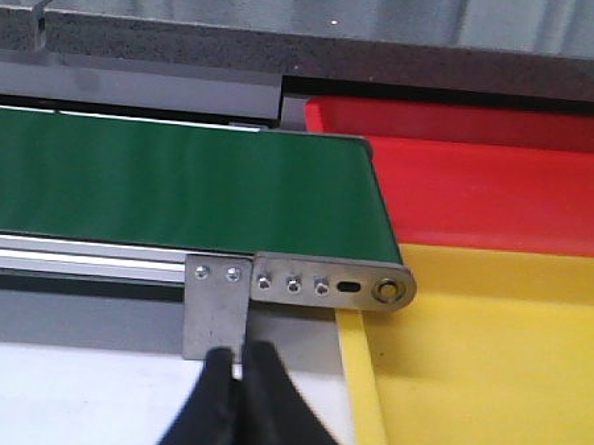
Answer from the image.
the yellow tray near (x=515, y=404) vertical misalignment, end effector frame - 0.137 m down
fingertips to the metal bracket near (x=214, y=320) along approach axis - 0.200 m
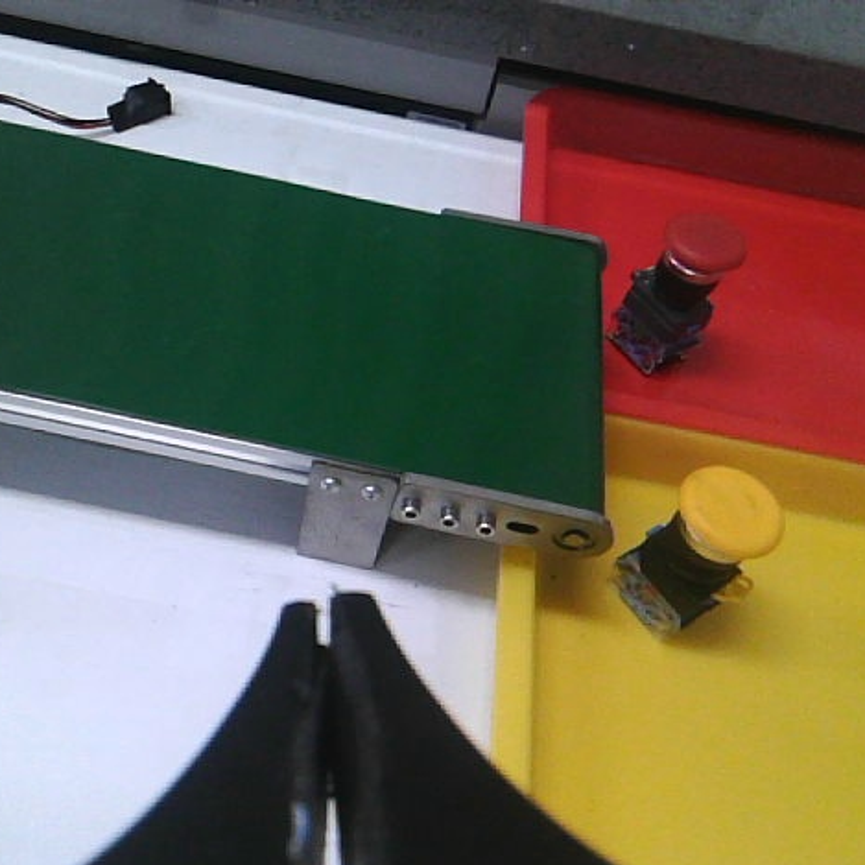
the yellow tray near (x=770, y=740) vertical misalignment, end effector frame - 0.172 m down
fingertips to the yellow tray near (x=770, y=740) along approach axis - 0.195 m
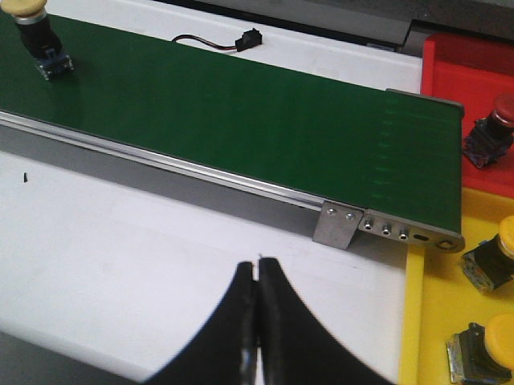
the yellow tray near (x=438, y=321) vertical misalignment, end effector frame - 0.159 m down
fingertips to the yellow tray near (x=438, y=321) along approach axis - 0.181 m
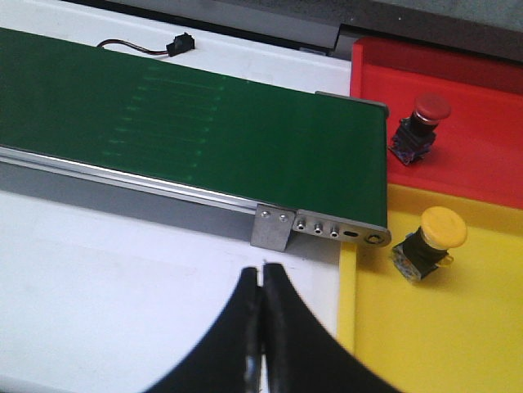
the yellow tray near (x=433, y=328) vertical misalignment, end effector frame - 0.169 m down
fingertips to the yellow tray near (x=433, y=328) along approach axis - 0.192 m
